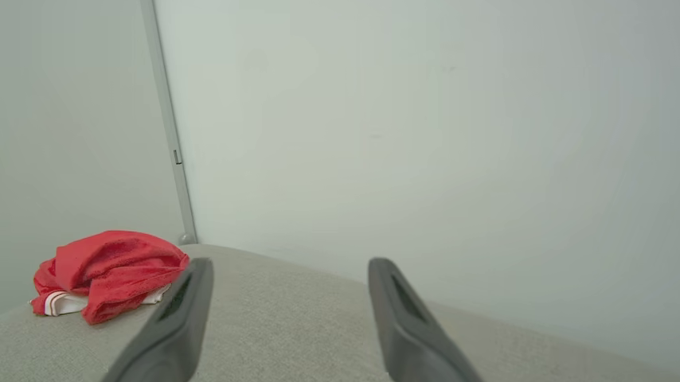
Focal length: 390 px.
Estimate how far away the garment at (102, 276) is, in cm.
47.9
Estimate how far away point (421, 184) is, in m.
0.60
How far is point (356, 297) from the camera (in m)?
0.47
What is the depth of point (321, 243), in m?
0.77
